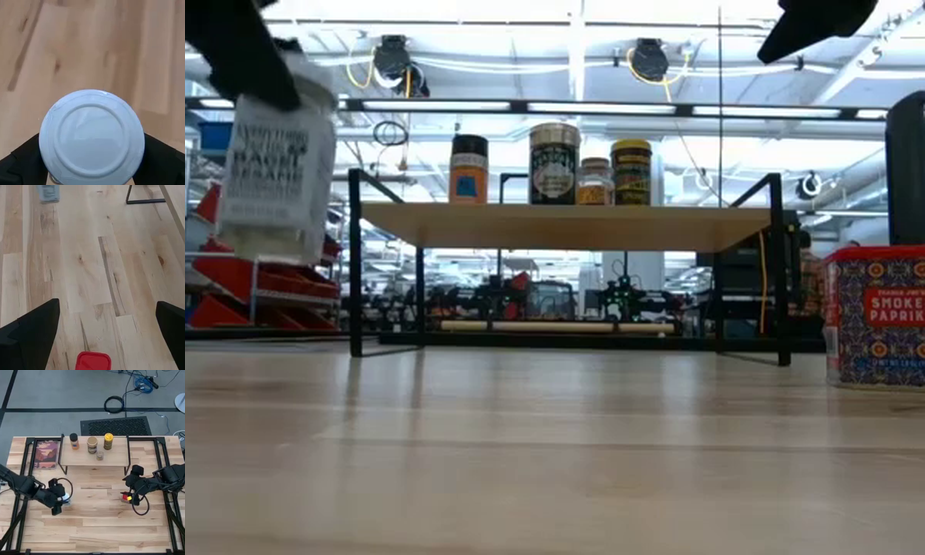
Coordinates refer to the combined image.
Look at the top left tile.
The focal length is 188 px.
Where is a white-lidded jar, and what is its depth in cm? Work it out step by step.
Location: (92, 141)
Edges: (40, 128), (143, 154)
Apparent size = sqrt((143 - 40)^2 + (154 - 128)^2) = 106 px
Actual size ≈ 4.4 cm
Distance from the camera = focal length * actual size / apparent size = 188 * 4.4 / 106 = 7.8 cm
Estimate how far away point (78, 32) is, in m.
0.300
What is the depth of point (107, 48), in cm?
29.5
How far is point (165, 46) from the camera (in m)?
0.305
